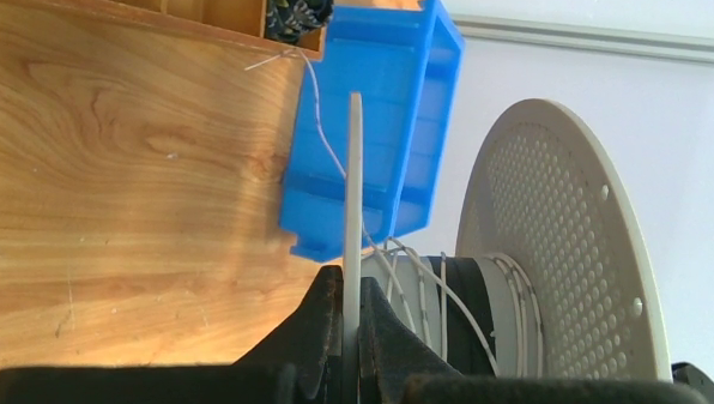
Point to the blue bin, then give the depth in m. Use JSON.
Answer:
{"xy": [387, 80], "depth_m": 0.442}

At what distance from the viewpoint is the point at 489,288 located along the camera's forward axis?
6.72 inches

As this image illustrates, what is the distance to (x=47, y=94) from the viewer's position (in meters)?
0.244

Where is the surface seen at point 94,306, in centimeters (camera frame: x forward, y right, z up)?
(29.7, -15.4, -6.1)

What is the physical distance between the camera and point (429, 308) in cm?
16.5

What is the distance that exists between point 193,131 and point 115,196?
0.245 feet

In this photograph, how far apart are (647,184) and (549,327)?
2.473 ft

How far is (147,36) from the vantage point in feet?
0.970

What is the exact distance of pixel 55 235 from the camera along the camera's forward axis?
0.866ft

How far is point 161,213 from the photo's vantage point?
1.099ft

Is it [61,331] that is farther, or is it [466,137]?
[466,137]

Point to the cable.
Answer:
[319,126]

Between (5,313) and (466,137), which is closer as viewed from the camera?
(5,313)

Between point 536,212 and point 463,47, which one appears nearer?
point 536,212

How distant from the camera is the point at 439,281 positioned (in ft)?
0.561

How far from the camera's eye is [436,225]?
88.8cm

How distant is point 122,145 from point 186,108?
5.7cm

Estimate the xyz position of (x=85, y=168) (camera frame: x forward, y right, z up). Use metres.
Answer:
(0.273, -0.144, 0.018)

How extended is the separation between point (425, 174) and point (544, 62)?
1.374ft
